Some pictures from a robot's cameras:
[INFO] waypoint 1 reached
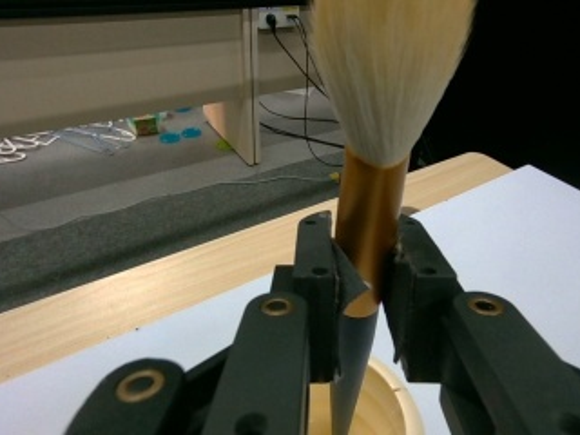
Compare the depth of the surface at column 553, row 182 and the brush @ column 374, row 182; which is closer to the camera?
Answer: brush @ column 374, row 182
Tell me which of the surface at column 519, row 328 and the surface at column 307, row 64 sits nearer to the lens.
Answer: surface at column 519, row 328
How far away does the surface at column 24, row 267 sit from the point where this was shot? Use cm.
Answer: 134
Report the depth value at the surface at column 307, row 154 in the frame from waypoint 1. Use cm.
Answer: 195
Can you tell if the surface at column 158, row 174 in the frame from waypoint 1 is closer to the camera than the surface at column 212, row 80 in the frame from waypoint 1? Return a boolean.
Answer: false
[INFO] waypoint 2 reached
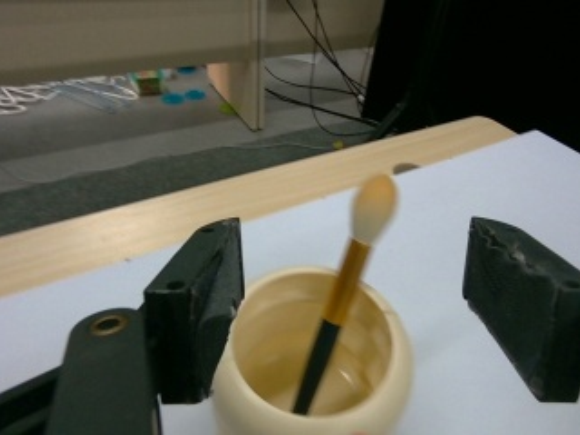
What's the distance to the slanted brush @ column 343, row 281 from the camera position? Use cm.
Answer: 20
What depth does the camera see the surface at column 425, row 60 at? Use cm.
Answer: 133
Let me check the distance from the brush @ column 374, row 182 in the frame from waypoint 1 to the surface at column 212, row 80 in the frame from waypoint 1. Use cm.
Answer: 159
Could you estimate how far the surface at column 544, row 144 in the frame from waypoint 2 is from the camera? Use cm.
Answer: 54
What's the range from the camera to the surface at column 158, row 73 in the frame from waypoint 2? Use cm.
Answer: 205
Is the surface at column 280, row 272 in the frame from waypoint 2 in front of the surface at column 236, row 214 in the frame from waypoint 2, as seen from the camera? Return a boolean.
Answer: true
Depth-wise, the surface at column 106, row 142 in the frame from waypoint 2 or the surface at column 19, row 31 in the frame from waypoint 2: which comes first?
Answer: surface at column 19, row 31 in the frame from waypoint 2
